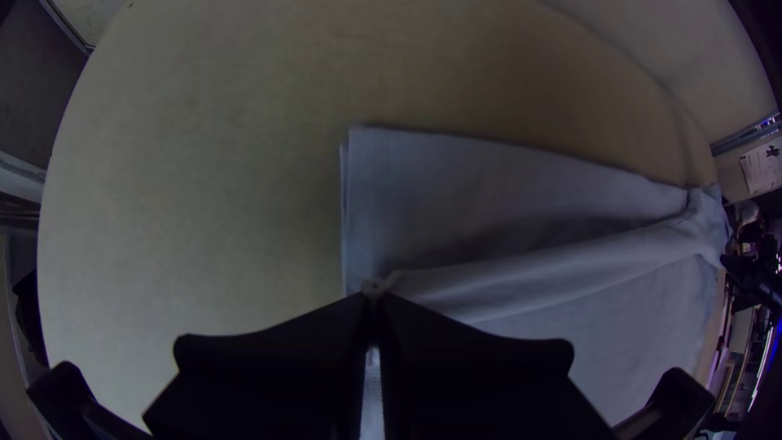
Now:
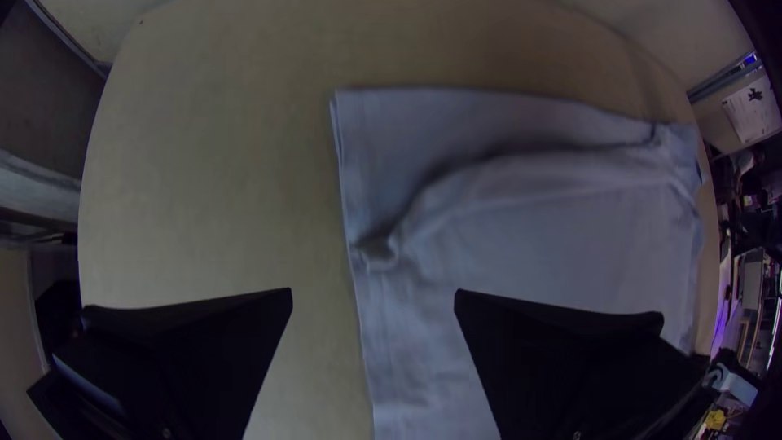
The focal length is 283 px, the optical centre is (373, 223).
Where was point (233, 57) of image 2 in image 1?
[221, 60]
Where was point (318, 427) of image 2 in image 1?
out of view
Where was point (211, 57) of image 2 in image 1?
[194, 57]
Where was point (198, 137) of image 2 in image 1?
[162, 170]
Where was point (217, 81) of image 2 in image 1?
[195, 91]
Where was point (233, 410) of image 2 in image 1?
on the gripper
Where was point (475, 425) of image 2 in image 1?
out of view
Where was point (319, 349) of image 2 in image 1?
out of view
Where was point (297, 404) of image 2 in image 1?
out of view
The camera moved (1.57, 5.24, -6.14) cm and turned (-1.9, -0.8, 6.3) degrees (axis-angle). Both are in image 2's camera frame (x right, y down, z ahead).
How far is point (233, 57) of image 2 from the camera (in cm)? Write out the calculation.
In image 1: (221, 60)
Lens distortion: too large to triangulate
Estimated depth ≈ 22.3 cm
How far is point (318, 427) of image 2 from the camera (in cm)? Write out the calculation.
In image 1: out of view, so can't triangulate
Estimated depth ≈ 17.8 cm
